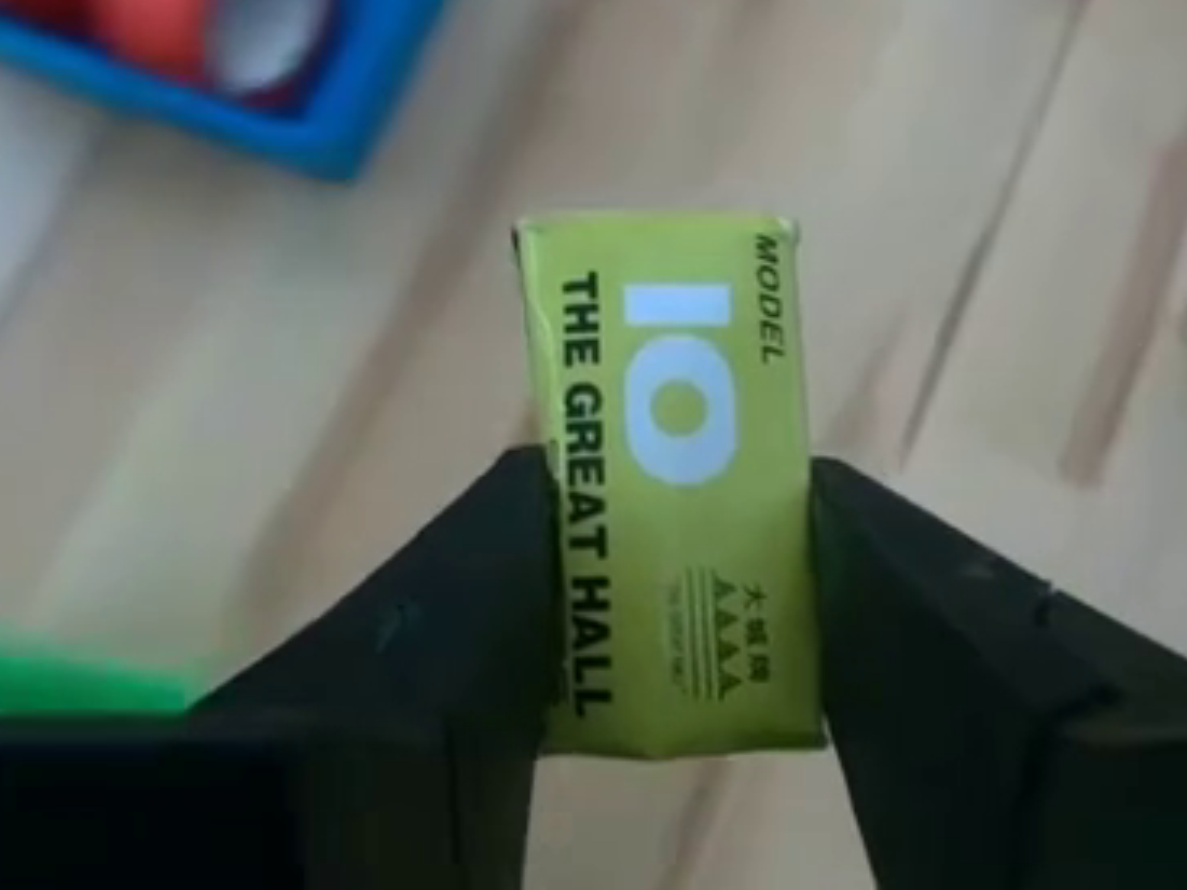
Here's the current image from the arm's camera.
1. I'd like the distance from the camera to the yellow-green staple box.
0.098 metres
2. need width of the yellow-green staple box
0.024 metres
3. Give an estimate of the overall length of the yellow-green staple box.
0.050 metres
